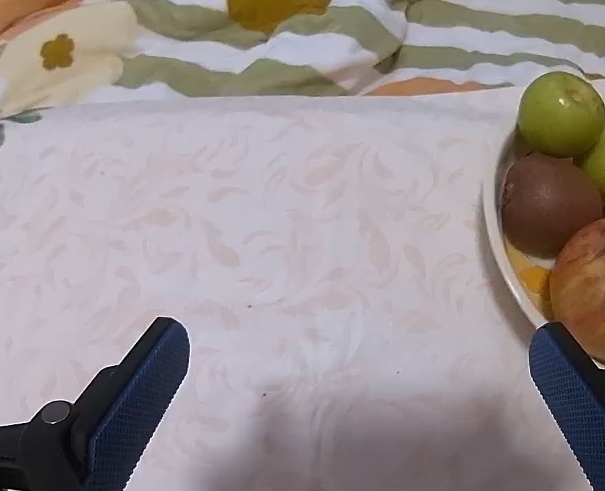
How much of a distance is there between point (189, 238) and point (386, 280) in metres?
0.12

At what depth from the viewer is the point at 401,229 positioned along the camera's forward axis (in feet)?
0.79

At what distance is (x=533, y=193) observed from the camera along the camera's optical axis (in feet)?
0.66

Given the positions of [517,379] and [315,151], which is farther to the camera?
[315,151]

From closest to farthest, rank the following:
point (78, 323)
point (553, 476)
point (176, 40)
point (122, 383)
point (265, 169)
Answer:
point (122, 383), point (553, 476), point (78, 323), point (265, 169), point (176, 40)

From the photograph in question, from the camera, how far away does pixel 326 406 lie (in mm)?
202

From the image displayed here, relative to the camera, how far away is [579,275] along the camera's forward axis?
0.16m

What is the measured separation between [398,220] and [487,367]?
3.86 inches

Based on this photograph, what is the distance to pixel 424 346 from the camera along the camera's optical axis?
212 mm

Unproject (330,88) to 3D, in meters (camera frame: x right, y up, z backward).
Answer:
(0.031, 0.188, -0.490)

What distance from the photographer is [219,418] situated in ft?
0.66

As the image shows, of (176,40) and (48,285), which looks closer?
(48,285)

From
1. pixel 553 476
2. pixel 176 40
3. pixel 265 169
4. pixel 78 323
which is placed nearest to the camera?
pixel 553 476

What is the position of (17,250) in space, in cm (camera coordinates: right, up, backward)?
(-19.6, -0.8, -24.6)

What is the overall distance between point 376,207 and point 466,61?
430 mm

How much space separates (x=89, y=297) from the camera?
0.760 ft

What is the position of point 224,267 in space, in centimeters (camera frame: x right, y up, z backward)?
(-4.3, -1.2, -23.7)

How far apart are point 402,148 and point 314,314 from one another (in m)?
0.12

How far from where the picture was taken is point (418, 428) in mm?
194

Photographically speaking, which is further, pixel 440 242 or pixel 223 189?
pixel 223 189

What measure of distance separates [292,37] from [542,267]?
43.2cm

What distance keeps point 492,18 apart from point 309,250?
2.048 feet

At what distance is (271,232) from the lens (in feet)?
0.80
